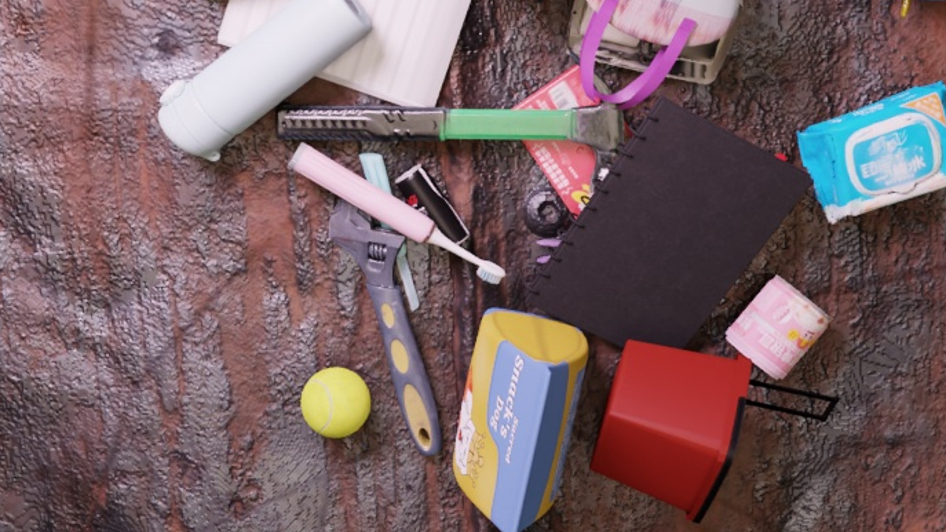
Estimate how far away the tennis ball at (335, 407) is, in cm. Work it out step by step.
Edges: (335, 366), (335, 438)
Actual size ~ 6.8 cm
Apparent size = 438 - 366 = 72 px
Focal length ~ 1260 px
Depth = focal length * actual size / apparent size = 1260 * 6.8 / 72 = 119.0 cm
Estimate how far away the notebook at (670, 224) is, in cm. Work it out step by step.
Edges: (736, 136), (599, 338)
Actual size ~ 22.0 cm
Apparent size = sqrt((736 - 599)**2 + (338 - 136)**2) = 244 px
Depth = focal length * actual size / apparent size = 1260 * 22.0 / 244 = 113.6 cm
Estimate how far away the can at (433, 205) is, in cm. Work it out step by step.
Edges: (394, 180), (472, 245)
Actual size ~ 9.5 cm
Apparent size = sqrt((472 - 394)**2 + (245 - 180)**2) = 102 px
Depth = focal length * actual size / apparent size = 1260 * 9.5 / 102 = 117.4 cm
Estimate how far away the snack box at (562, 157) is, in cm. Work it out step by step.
Edges: (539, 88), (587, 203)
Actual size ~ 11.6 cm
Apparent size = sqrt((587 - 539)**2 + (203 - 88)**2) = 125 px
Depth = focal length * actual size / apparent size = 1260 * 11.6 / 125 = 116.9 cm
